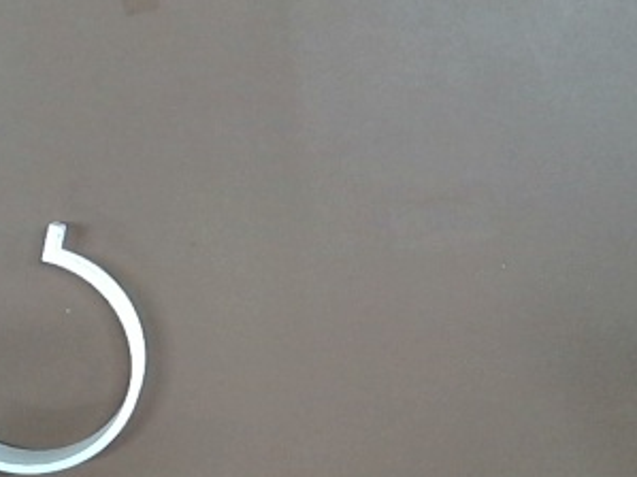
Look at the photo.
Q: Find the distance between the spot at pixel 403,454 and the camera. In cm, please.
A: 60.4 cm
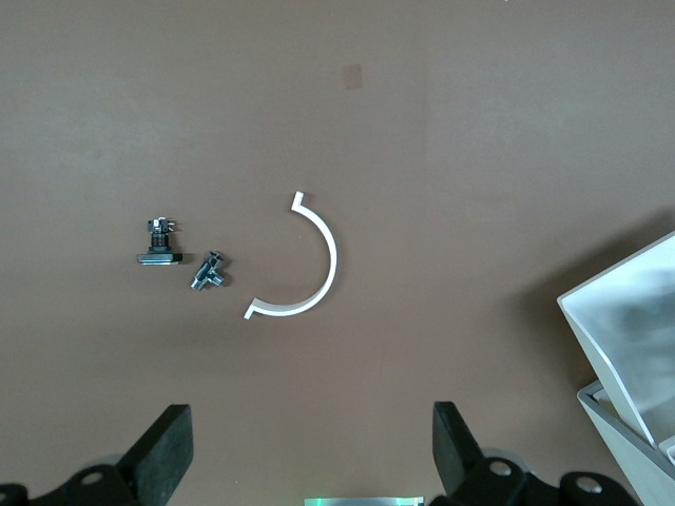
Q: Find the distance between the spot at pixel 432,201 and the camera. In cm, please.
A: 56.4 cm
